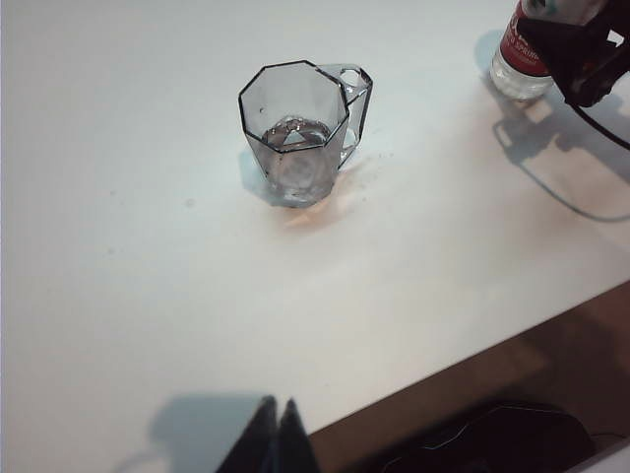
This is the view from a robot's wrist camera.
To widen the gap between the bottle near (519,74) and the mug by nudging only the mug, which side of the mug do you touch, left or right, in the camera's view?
right
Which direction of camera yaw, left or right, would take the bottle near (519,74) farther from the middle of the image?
left
